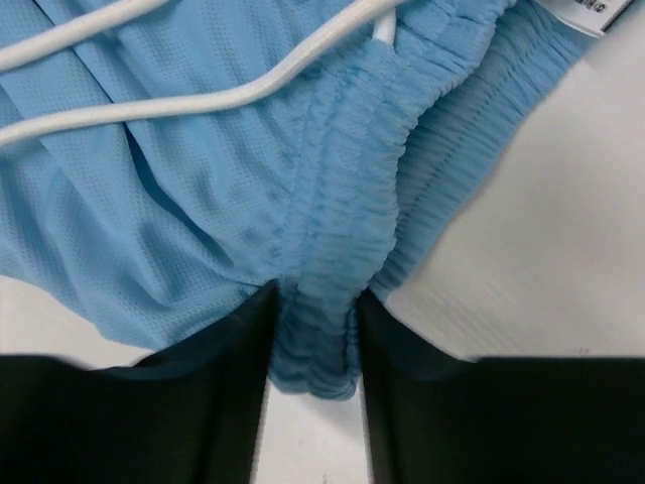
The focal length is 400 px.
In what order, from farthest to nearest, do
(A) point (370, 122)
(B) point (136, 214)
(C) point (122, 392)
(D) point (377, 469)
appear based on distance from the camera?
(B) point (136, 214) > (A) point (370, 122) > (D) point (377, 469) > (C) point (122, 392)

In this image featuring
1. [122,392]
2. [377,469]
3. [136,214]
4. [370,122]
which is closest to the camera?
[122,392]

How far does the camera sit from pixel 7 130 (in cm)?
14.2

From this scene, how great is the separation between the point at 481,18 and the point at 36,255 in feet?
0.582

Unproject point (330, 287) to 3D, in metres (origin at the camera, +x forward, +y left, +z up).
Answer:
(0.134, 0.000, -0.016)

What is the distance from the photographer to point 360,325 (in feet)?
0.400

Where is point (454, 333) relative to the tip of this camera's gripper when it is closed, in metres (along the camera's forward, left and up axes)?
(0.014, -0.057, -0.020)

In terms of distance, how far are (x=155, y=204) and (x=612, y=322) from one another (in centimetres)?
18.0

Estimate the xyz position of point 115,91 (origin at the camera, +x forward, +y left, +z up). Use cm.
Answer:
(14.0, 7.7, 5.3)

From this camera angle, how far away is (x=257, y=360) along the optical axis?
0.113 m

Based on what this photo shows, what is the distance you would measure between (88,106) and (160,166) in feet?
0.110

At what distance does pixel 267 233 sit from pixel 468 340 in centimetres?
9.3

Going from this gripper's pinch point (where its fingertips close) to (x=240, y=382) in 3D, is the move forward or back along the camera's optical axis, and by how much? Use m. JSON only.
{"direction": "back", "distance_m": 0.057}

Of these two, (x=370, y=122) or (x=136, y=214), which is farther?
(x=136, y=214)

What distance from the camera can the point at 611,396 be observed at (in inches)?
1.25

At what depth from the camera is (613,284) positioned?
0.147 meters

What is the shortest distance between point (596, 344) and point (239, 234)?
0.477ft

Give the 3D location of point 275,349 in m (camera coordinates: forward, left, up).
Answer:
(0.142, 0.020, -0.040)

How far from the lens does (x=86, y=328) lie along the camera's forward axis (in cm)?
19.4

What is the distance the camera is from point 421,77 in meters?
0.118

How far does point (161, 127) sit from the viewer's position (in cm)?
14.3

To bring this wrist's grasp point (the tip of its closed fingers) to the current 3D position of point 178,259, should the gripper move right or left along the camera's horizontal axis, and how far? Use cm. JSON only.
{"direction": "left", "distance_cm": 5.2}

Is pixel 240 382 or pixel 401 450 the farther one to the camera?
pixel 240 382

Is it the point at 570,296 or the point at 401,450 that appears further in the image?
the point at 570,296

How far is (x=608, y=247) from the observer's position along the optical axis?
14.4cm

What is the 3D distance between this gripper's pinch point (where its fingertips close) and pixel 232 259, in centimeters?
3.4

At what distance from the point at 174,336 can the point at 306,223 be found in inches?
2.68
